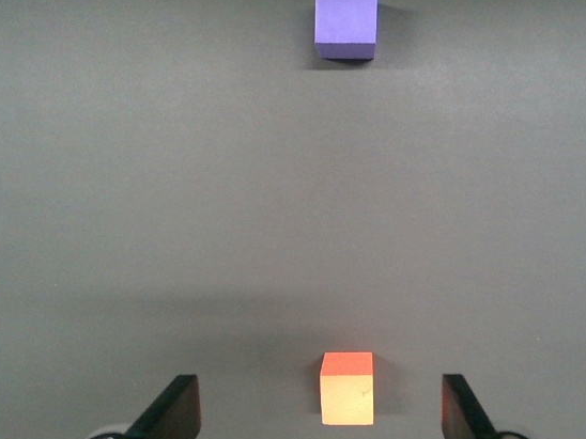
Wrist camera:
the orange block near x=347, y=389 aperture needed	0.062 m.
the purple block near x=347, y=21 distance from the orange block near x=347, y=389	0.391 m.
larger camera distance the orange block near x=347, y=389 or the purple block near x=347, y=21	The orange block.
